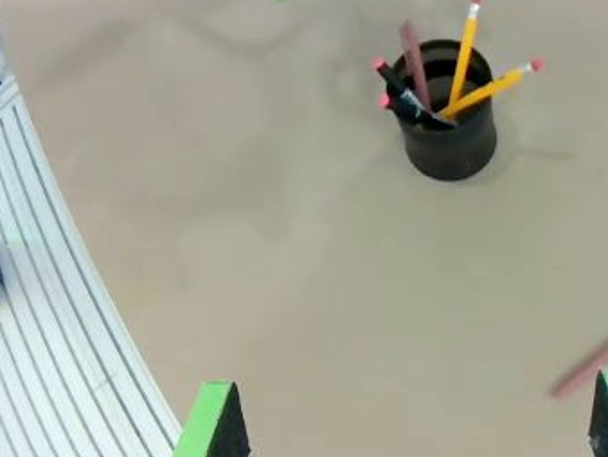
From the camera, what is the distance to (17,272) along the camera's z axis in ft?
2.797

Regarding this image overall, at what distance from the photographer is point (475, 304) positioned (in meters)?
0.517

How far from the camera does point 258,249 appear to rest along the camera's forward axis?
593 millimetres

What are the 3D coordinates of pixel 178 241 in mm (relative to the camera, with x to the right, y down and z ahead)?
(-120, 13, 621)

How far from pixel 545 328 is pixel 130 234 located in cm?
40.2

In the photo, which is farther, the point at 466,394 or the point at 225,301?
the point at 225,301

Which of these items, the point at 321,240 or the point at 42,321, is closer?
the point at 321,240

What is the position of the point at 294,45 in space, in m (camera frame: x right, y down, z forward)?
(-0.013, -0.185, 0.650)

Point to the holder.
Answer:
(448, 128)

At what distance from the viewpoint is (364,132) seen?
1.953ft

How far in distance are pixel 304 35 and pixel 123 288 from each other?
311 mm

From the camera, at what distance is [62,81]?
0.740m

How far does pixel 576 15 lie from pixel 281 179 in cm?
32.4

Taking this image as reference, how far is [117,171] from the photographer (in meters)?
0.670

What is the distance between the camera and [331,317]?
55.2 centimetres

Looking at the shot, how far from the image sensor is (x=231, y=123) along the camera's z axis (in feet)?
2.110

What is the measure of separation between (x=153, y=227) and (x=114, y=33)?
0.262 metres

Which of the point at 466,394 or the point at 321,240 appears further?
the point at 321,240
